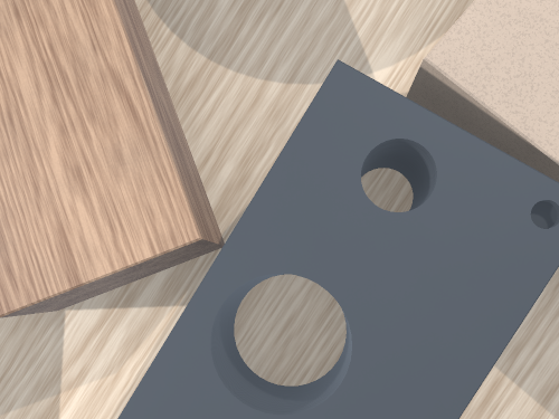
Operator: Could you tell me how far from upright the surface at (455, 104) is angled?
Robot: 0°
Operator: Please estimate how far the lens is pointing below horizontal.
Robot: 83°
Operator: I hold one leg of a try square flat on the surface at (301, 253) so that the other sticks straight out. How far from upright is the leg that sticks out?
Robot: 0°
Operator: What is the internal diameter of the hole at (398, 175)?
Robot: 2.7cm
